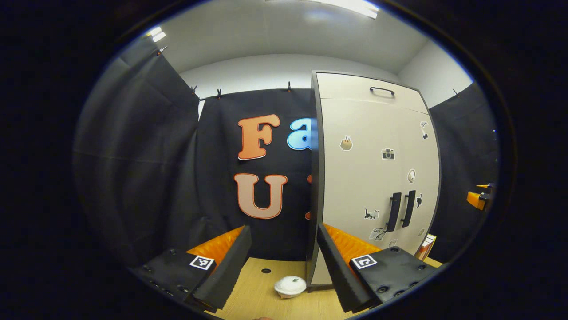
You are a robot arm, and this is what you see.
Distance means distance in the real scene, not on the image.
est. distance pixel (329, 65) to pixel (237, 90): 105.7 cm
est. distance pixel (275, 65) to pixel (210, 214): 157.7 cm
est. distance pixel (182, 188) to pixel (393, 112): 108.7 cm
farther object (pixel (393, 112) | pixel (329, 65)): pixel (329, 65)
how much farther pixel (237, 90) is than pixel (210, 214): 30.8 cm
